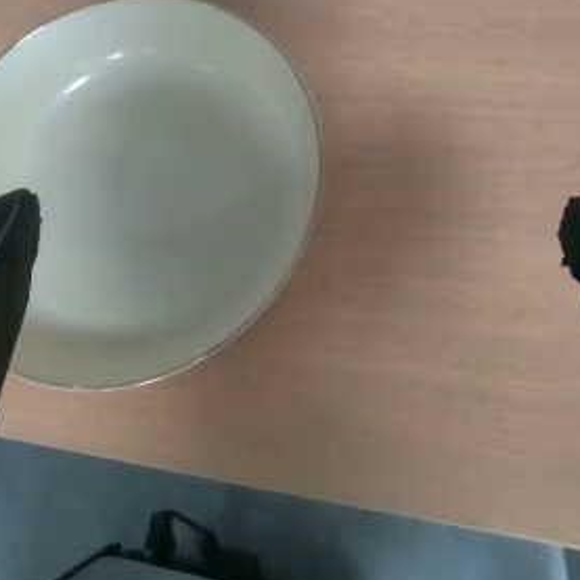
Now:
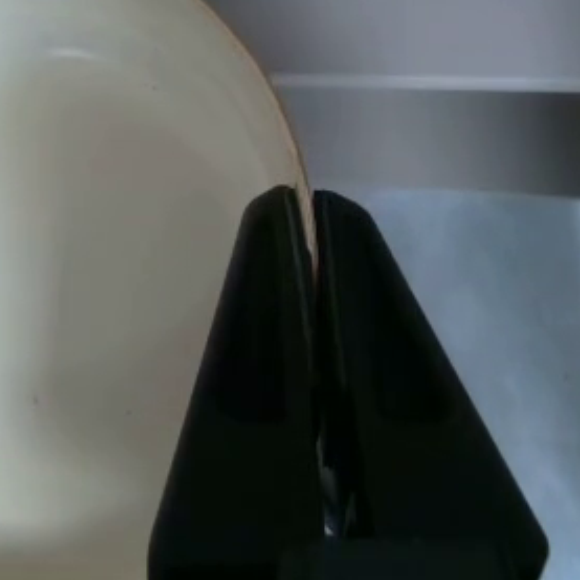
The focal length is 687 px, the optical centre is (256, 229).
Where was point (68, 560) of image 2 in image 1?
out of view
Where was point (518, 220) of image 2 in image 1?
hidden
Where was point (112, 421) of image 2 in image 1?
out of view
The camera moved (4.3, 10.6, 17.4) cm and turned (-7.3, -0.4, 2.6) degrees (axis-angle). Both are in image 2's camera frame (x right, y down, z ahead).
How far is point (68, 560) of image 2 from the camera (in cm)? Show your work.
In image 1: out of view, so can't triangulate
Depth: about 15.8 cm
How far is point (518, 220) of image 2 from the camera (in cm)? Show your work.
In image 1: hidden, so can't triangulate
Depth: about 75.5 cm
